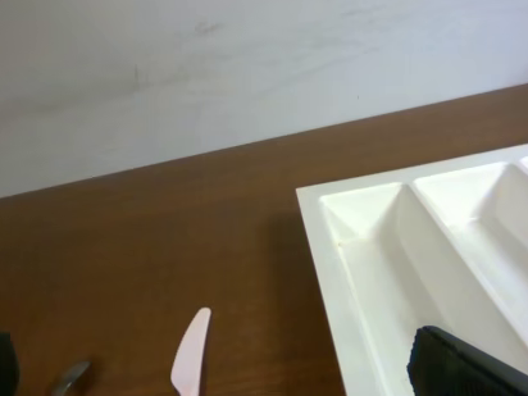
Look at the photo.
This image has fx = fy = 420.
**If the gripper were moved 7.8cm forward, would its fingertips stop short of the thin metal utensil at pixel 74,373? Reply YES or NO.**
YES.

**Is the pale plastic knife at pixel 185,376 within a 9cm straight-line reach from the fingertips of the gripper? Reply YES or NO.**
NO.

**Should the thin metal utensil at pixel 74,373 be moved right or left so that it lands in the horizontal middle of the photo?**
Right.

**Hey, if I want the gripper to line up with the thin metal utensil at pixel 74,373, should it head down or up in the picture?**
Down.

